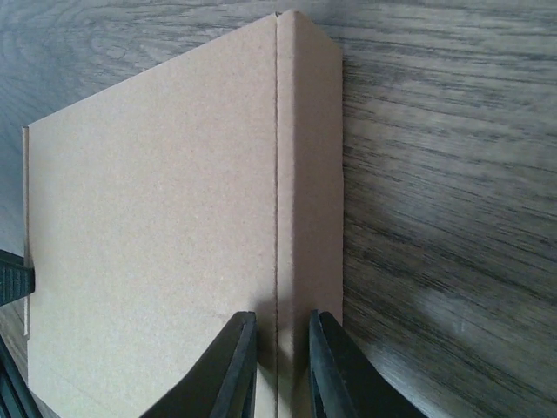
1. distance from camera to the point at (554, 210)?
Around 8cm.
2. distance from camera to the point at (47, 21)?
Around 27cm.
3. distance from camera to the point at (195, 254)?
Around 11cm.
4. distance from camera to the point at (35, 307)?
Around 20cm.
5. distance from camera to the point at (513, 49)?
Around 9cm.
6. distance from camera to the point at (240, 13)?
Around 14cm.
